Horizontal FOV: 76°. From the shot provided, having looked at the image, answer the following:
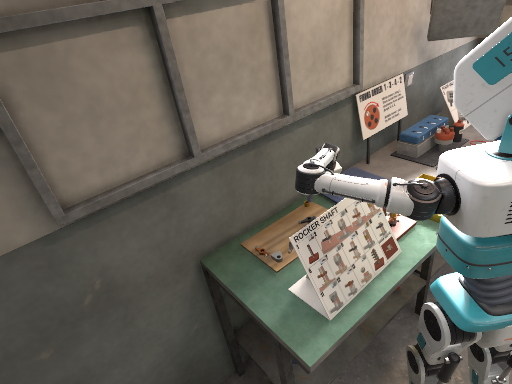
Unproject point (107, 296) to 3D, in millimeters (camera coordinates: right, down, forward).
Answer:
(-537, 378, 1196)

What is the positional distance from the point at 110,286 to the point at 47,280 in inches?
8.16

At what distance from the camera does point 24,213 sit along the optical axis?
94.5cm

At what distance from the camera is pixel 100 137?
1003 millimetres

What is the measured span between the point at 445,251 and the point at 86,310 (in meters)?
1.210

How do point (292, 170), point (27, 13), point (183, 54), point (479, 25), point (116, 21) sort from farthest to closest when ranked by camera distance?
1. point (479, 25)
2. point (292, 170)
3. point (183, 54)
4. point (116, 21)
5. point (27, 13)

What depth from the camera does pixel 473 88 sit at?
0.827 m

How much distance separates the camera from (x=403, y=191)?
0.880 m

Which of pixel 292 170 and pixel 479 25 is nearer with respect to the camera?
pixel 292 170

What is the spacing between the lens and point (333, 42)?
1.477m

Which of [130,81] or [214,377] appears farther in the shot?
[214,377]

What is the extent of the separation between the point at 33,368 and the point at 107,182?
68.4 centimetres

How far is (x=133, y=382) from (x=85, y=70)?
1.252 metres

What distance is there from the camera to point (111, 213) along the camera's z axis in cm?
110.2

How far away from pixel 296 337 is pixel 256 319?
0.549ft

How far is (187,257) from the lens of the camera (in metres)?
1.365

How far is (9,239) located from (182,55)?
75.4 cm

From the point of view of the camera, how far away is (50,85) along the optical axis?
0.882 meters

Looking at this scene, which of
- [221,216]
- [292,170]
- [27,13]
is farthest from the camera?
[292,170]

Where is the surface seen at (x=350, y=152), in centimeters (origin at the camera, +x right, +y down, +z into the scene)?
(52.5, -22.0, 183.6)

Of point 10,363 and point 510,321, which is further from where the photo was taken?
point 10,363

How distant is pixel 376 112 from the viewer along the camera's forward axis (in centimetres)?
177.6

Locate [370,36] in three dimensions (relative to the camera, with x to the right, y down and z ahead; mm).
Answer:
(561, -762, 1619)
